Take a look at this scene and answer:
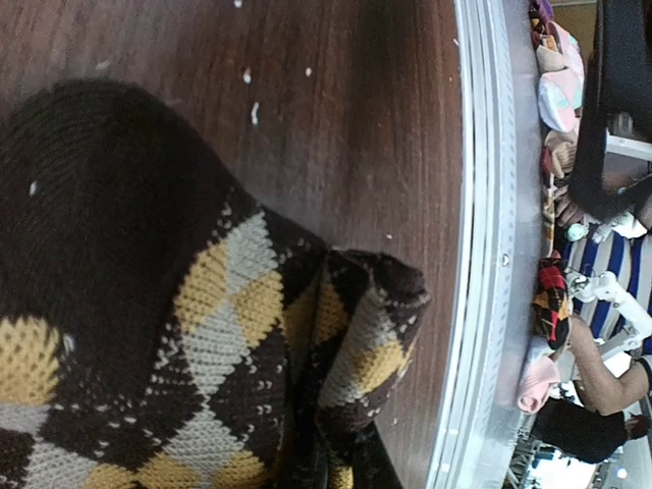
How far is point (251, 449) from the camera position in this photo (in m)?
0.065

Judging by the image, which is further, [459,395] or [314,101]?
[459,395]

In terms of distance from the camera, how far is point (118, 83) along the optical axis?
0.162ft

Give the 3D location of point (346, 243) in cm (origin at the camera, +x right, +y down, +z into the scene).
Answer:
(0.4, -0.3, 10.4)

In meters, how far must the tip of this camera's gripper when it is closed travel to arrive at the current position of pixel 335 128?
0.090

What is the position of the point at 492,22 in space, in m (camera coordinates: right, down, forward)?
(0.135, -0.199, 0.227)

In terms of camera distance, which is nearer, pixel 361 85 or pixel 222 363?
pixel 222 363

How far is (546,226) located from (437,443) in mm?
384

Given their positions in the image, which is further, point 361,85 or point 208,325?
point 361,85

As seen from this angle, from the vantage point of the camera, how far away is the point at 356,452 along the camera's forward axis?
0.071 meters

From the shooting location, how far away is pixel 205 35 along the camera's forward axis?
0.061 metres

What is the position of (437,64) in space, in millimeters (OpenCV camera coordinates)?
(51, -95, 148)

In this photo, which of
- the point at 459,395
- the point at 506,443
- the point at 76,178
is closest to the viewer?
the point at 76,178

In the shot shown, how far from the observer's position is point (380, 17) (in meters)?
0.109

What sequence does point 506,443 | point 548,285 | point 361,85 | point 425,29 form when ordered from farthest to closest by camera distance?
point 506,443, point 548,285, point 425,29, point 361,85

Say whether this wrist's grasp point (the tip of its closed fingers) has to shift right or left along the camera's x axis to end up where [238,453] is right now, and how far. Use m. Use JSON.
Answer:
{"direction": "left", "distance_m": 0.022}

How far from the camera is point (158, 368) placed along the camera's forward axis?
0.052m

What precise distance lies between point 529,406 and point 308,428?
0.489m

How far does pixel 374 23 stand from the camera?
107mm

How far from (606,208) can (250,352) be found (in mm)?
103

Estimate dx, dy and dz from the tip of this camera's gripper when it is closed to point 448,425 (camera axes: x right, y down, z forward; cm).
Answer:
(7.6, 6.2, 11.1)

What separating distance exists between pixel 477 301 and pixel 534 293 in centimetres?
27.5

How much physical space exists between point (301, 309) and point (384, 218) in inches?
2.08

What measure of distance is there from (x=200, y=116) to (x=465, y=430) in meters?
0.276

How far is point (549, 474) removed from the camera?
7.877ft

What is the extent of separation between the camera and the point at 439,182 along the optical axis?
0.505 feet

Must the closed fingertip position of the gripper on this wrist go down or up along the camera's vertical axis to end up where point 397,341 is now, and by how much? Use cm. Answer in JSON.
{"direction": "up", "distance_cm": 3.4}
